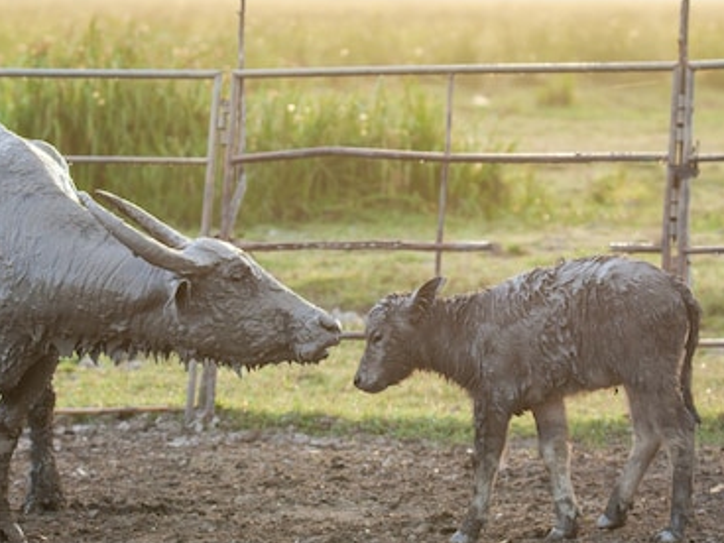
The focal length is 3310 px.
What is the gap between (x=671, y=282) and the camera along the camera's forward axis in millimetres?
13651

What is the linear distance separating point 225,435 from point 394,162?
1096cm

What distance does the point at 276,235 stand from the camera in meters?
26.9

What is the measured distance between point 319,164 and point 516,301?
1462cm

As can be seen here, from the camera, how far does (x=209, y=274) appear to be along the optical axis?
12825mm

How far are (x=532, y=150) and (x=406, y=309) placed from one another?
21070mm

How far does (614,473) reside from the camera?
53.7ft

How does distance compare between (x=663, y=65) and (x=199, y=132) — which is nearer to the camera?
(x=663, y=65)

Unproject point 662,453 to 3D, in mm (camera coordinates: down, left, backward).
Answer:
(965, -1591, -17582)

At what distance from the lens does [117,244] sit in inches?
519

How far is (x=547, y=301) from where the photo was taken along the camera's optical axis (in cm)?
1382

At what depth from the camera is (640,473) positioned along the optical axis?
45.8 feet

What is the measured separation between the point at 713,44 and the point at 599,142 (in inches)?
676

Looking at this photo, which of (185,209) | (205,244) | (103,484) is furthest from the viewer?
(185,209)

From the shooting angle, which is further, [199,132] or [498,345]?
[199,132]

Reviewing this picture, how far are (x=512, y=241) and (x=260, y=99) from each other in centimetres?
374

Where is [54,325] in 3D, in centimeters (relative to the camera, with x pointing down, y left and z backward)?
(22, 124, -1329)

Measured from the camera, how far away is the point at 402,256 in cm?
2640

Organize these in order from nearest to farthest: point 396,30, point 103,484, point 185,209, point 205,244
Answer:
point 205,244
point 103,484
point 185,209
point 396,30

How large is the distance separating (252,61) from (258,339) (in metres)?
28.2

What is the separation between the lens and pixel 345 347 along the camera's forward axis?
892 inches

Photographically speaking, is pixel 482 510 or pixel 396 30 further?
pixel 396 30

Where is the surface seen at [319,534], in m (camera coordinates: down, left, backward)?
(1.12, 0.18, -14.10)
